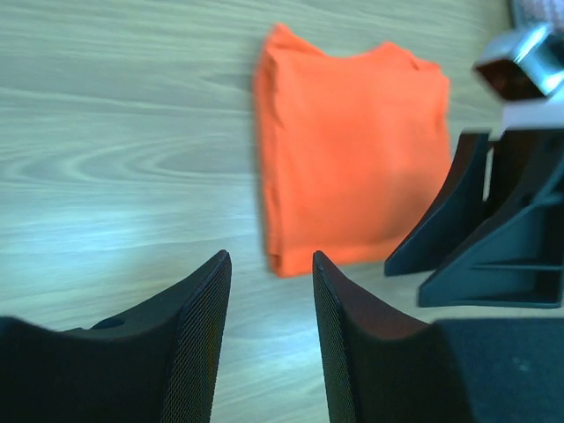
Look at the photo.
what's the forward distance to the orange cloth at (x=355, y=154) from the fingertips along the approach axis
0.185m

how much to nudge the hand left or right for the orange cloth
0.077m to the right

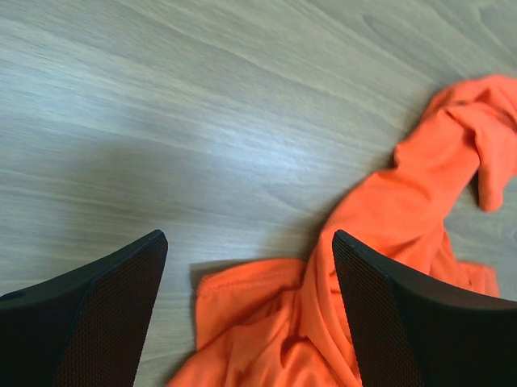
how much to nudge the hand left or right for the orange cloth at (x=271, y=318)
0.014m to the right

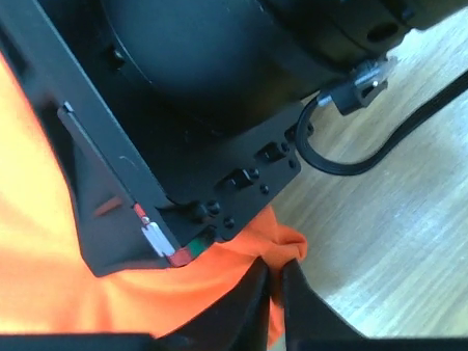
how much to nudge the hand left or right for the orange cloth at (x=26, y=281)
0.110m to the left

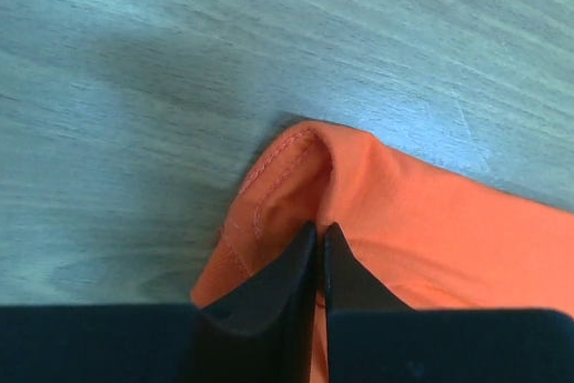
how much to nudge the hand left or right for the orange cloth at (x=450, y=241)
0.050m to the right

